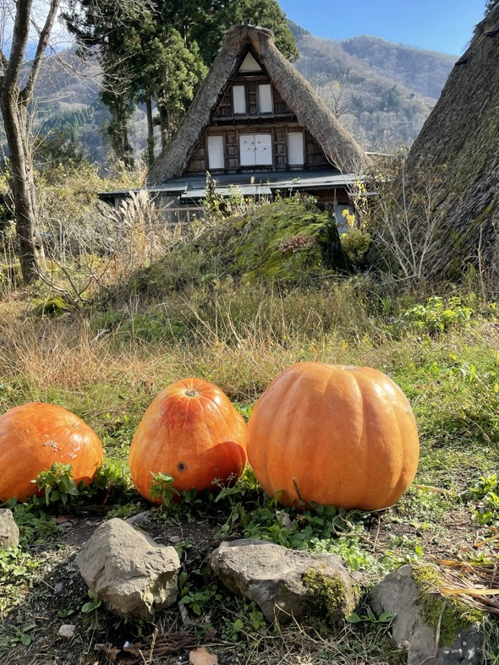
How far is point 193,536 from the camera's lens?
99.5 inches

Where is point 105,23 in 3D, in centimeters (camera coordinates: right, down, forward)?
(-593, -1271, 2346)

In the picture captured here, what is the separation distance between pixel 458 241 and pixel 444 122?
17.1ft

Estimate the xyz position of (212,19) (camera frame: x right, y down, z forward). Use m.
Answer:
(-2.06, -17.46, 31.94)

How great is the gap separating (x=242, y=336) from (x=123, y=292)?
3.20 meters

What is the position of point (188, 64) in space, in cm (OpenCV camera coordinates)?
(-324, -1413, 3009)

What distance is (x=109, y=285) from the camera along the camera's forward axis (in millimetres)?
8935

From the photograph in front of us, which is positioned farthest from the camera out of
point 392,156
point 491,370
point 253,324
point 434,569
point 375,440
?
point 392,156

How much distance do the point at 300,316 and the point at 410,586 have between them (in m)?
4.48

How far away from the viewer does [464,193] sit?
8116mm

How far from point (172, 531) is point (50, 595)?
583mm

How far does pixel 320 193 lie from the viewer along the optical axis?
2095 cm

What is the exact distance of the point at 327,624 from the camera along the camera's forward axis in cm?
197

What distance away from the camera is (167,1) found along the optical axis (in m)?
31.0

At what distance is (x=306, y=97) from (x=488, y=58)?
483 inches

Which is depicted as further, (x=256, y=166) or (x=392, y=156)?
(x=256, y=166)

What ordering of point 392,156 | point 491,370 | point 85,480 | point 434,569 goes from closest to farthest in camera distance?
point 434,569 → point 85,480 → point 491,370 → point 392,156

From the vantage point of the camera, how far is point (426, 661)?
1730mm

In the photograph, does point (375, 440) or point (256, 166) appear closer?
point (375, 440)

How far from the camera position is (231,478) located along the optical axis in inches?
115

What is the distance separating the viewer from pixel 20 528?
105 inches

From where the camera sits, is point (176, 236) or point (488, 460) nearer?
point (488, 460)

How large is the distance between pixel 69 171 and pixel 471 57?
832 inches
